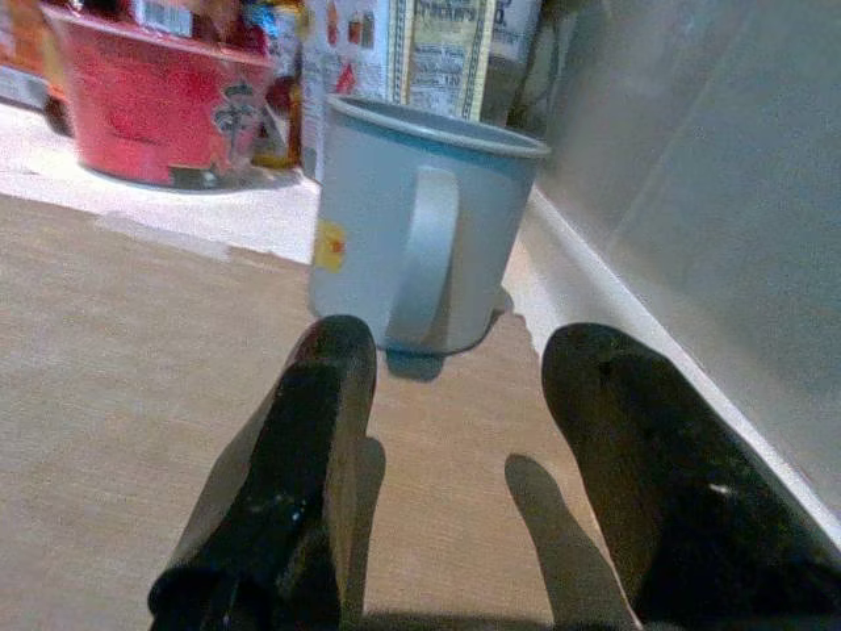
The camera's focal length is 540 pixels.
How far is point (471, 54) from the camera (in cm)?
33.4
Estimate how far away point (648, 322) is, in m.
0.181
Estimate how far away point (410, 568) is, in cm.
11.3
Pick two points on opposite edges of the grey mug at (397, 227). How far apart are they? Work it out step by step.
True size ≈ 7.2 cm
Edges: (317, 209), (510, 254)
Apparent size = sqrt((510 - 317)^2 + (254 - 209)^2) = 198 px
